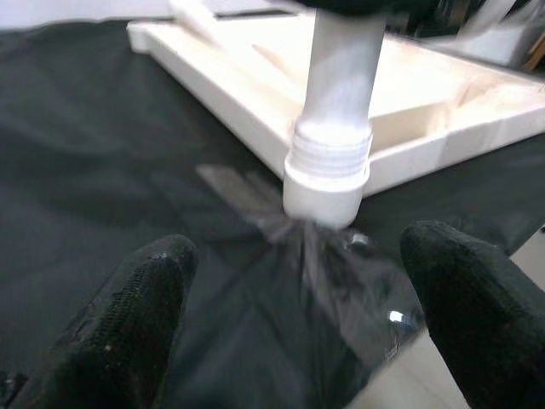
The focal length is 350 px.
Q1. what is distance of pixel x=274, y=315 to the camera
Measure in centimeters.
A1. 17.7 cm.

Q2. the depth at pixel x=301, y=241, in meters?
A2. 0.219 m.

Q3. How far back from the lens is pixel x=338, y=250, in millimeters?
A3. 216 mm.

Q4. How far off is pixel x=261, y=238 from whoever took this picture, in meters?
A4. 0.221 m.

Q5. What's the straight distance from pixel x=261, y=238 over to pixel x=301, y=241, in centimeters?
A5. 2.5 cm.

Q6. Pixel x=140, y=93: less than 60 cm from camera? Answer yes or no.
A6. Yes.

